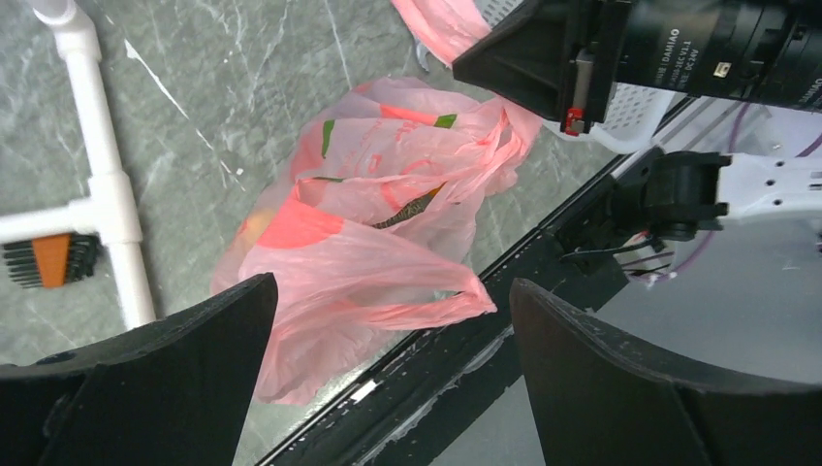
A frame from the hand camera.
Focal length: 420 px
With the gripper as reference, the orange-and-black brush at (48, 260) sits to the left.
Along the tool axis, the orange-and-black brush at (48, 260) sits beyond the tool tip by 5.7 inches.
